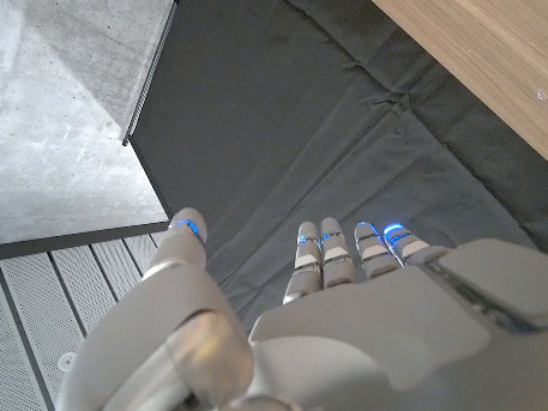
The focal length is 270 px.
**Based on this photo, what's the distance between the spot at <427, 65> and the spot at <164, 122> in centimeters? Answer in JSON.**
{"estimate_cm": 85.3}

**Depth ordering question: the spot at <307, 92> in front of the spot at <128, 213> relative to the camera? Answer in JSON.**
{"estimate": true}

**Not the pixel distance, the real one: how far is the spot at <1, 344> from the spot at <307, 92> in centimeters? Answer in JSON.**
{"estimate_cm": 142.5}

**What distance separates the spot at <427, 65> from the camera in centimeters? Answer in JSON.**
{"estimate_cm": 52.9}

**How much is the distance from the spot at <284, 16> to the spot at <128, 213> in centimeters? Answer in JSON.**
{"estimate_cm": 143.1}

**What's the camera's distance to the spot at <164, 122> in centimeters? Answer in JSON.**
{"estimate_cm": 100.5}

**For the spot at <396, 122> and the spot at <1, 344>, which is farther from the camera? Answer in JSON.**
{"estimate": "spot at <1, 344>"}

